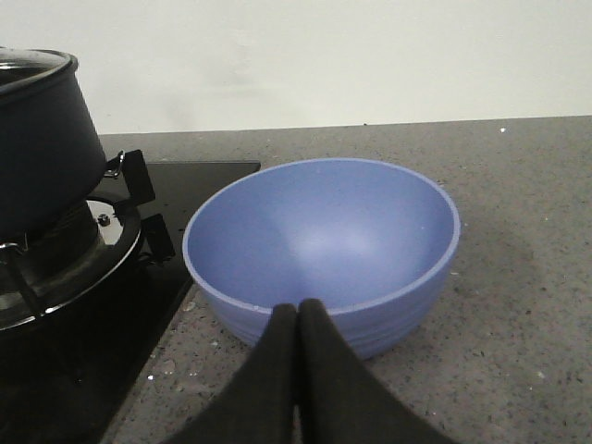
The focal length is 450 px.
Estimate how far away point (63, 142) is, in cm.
29.4
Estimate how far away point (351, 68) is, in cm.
52.6
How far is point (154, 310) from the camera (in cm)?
30.4
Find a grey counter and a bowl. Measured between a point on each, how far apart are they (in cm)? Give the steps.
Grey counter: at (519, 278), depth ≈ 29.4 cm
Bowl: at (318, 250), depth ≈ 31.9 cm
Gap across the image ≈ 12.9 cm
Depth gap = 31.9 − 29.4 = 2.5 cm
Straight-line distance = √(gap across the image² + depth gap²) = √(12.9² + 2.5²) = 13.1 cm
